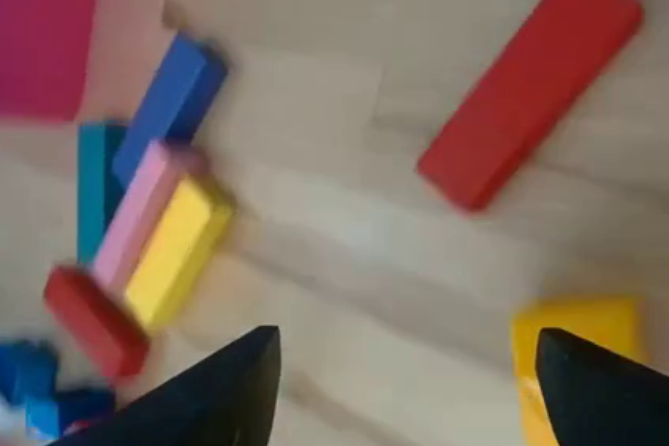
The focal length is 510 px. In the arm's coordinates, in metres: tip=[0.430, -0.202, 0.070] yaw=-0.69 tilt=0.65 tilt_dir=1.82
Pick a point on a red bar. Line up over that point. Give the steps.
Red bar: pixel (582, 24)
Where the gripper would land: (516, 320)
Error right in the image ≈ 0.025 m
Error up in the image ≈ 0.087 m
Image right, in the arm's axes = (cos(yaw), sin(yaw)) = (cos(-0.69), sin(-0.69)) = (0.771, -0.637)
Image up, in the arm's axes = (-sin(yaw), cos(yaw)) = (0.637, 0.771)
Move = error right · image right + error up · image up = 0.025 · (0.771, -0.637) + 0.087 · (0.637, 0.771) = (0.075, 0.051) m
New position = tip + move = (0.430, -0.202) + (0.075, 0.051) = (0.505, -0.151) m
Length of the move = √(0.075² + 0.051²) = 0.091 m
Lined up already (within 0.02 m)? 0.091 ≥ 0.02, so no
